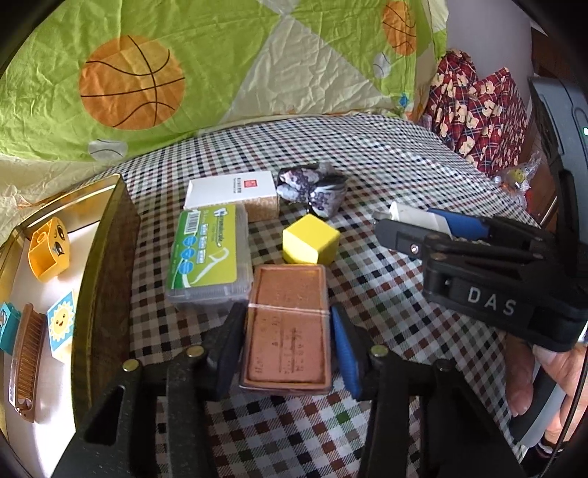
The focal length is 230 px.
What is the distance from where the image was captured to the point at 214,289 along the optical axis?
0.115 metres

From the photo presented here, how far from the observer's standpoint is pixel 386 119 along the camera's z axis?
402 millimetres

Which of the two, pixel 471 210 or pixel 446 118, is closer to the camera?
pixel 471 210

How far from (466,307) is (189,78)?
1.225ft

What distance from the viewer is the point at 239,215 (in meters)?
0.156

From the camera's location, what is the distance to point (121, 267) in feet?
0.425

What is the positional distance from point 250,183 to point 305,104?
11.12 inches

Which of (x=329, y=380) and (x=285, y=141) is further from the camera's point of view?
(x=285, y=141)

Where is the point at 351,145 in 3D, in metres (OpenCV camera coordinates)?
(0.099, -0.164, 0.309)

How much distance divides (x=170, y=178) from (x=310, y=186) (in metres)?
0.179

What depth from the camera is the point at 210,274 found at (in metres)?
0.121

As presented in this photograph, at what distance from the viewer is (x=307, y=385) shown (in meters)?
0.086

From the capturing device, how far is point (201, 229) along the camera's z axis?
0.143m

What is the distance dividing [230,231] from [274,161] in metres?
0.154

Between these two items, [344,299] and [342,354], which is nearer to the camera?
[342,354]

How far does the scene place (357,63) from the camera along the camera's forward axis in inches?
12.53

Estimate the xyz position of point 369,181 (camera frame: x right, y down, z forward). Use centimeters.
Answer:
(9.4, -8.1, 23.7)

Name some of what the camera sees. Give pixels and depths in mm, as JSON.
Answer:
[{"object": "flat copper-brown case", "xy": [287, 324], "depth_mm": 107}]
